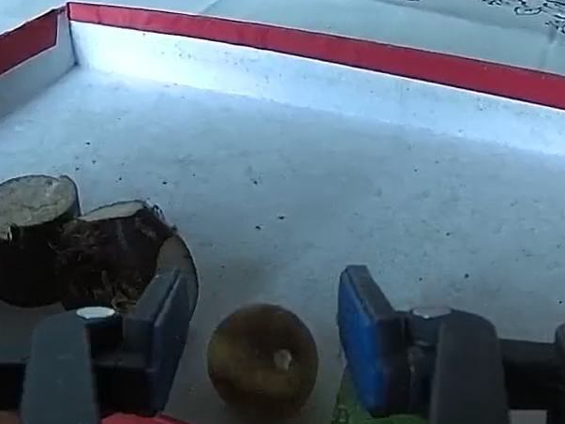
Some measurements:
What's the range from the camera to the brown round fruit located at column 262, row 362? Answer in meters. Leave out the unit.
0.162
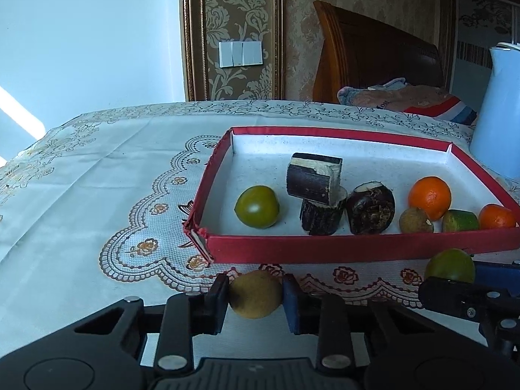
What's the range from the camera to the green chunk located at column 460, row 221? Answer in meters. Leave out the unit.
0.183
